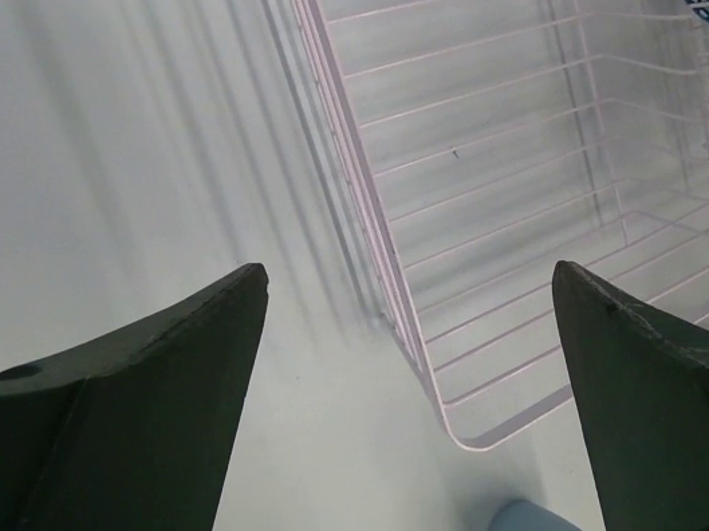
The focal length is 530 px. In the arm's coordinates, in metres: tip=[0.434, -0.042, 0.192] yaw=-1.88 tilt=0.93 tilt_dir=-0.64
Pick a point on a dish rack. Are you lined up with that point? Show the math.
Dish rack: at (477, 156)
Where the gripper would land if it went straight down: (296, 234)
Gap right in the image ≈ 0.123 m
Gap up in the image ≈ 0.049 m
Image right, in the arm's axes = (cos(yaw), sin(yaw)) = (cos(-1.88), sin(-1.88)) = (-0.304, -0.953)
Image up, in the arm's axes = (-sin(yaw), cos(yaw)) = (0.953, -0.304)
Move = gap right × image right + gap up × image up = 0.123 × (-0.304, -0.953) + 0.049 × (0.953, -0.304) = (0.009, -0.132) m
Goal = tip + move = (0.434, -0.042) + (0.009, -0.132) = (0.443, -0.174) m
Distance to move = √(0.009² + (-0.132)²) = 0.132 m
Lined up (within 0.02 m)? 0.132 ≥ 0.02, so no
